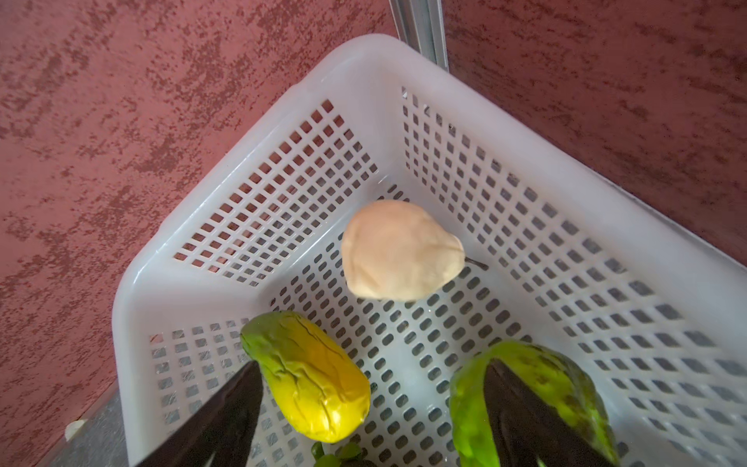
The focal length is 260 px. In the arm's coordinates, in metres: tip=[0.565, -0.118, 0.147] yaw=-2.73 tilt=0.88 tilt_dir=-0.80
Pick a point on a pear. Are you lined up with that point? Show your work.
Pear: pixel (399, 251)
Going straight down, the gripper lands at: (429, 349)
Offset right in the picture ≈ -0.002 m
Offset up in the picture ≈ 0.059 m
Picture right, in the arm's axes = (cos(yaw), sin(yaw)) = (cos(-2.73), sin(-2.73)) = (-0.916, -0.400)
Picture up, in the arm's axes = (-sin(yaw), cos(yaw)) = (0.400, -0.916)
Move = offset right · picture right + offset up · picture up = -0.002 · (-0.916, -0.400) + 0.059 · (0.400, -0.916) = (0.025, -0.053) m
New position = tip + move = (0.565, -0.118) + (0.025, -0.053) = (0.590, -0.171) m
Length of the move = √(0.025² + (-0.053)²) = 0.059 m
Lined up (within 0.02 m)? 0.059 ≥ 0.02, so no
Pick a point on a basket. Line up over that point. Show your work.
Basket: pixel (363, 64)
Going straight down, the gripper lands at: (429, 349)
Offset right in the picture ≈ -0.011 m
Offset up in the picture ≈ 0.168 m
Picture right, in the arm's axes = (cos(yaw), sin(yaw)) = (cos(-2.73), sin(-2.73)) = (-0.916, -0.400)
Picture up, in the arm's axes = (-sin(yaw), cos(yaw)) = (0.400, -0.916)
Move = offset right · picture right + offset up · picture up = -0.011 · (-0.916, -0.400) + 0.168 · (0.400, -0.916) = (0.077, -0.149) m
New position = tip + move = (0.565, -0.118) + (0.077, -0.149) = (0.642, -0.267) m
Length of the move = √(0.077² + (-0.149)²) = 0.168 m
Lined up before the move (within 0.02 m)? 0.168 ≥ 0.02, so no
